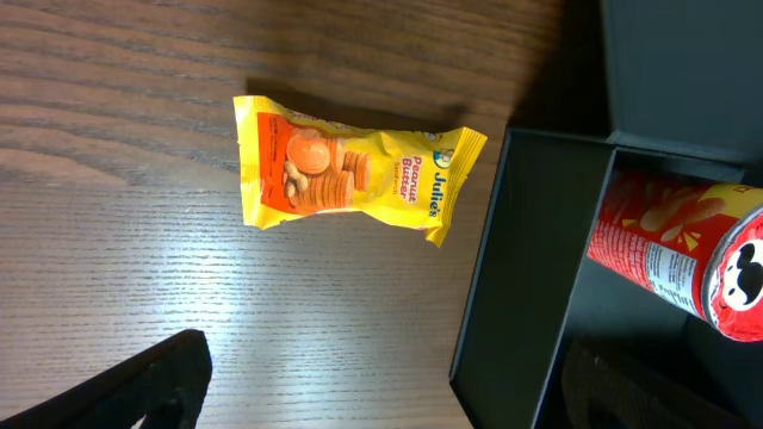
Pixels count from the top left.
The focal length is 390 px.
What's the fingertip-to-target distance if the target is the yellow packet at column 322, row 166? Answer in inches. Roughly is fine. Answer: 4 in in a straight line.
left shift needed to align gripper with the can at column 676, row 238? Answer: no
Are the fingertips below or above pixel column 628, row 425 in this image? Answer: The fingertips appear above pixel column 628, row 425 in the image.
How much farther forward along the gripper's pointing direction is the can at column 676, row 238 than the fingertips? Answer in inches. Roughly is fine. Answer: The can at column 676, row 238: 3 in.
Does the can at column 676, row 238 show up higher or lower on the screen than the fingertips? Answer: In the picture, the can at column 676, row 238 appears higher than the fingertips.
